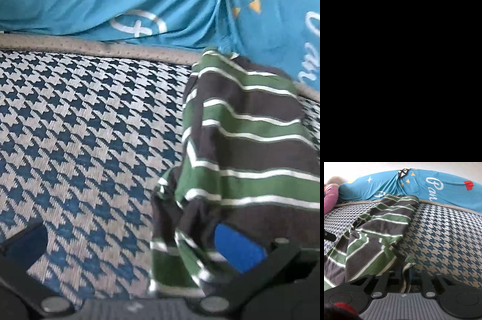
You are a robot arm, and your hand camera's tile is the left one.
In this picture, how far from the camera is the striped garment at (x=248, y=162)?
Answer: around 241 mm
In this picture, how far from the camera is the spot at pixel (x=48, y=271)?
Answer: around 165 mm
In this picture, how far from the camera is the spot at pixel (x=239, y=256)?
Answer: around 107 mm
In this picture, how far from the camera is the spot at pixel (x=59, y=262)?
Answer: around 171 mm
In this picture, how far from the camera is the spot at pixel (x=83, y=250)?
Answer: around 180 mm
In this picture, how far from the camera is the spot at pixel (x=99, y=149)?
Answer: around 233 mm
